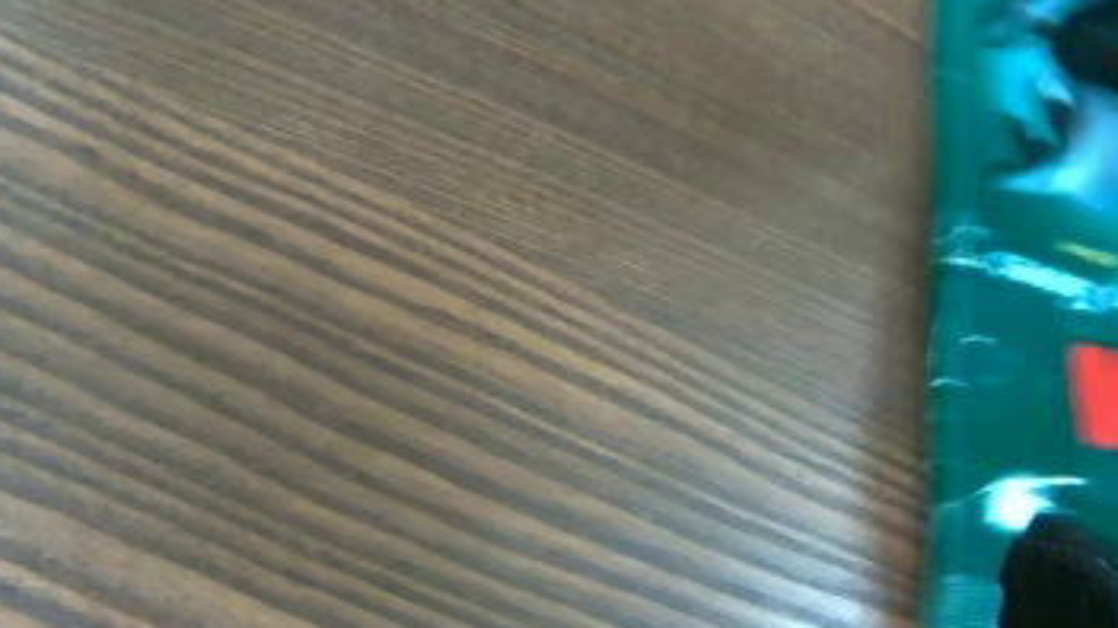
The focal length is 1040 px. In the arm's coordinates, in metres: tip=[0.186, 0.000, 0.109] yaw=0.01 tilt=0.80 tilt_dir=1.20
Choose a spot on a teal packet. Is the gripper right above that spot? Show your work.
Teal packet: pixel (1106, 358)
Where the gripper would land: (233, 533)
Gap right in the picture ≈ 0.255 m
Gap up in the picture ≈ 0.049 m
Picture right, in the arm's axes = (cos(yaw), sin(yaw)) = (cos(0.01), sin(0.01)) = (1.000, 0.010)
Picture up, in the arm's axes = (-sin(yaw), cos(yaw)) = (-0.010, 1.000)
Move = gap right * picture right + gap up * picture up = 0.255 * (1.000, 0.010) + 0.049 * (-0.010, 1.000) = (0.255, 0.052) m
Target = tip + move = (0.186, 0.000) + (0.255, 0.052) = (0.441, 0.052) m
Length of the move = sqrt(0.255^2 + 0.052^2) = 0.260 m
Lined up (within 0.02 m)? 0.260 >= 0.02, so no
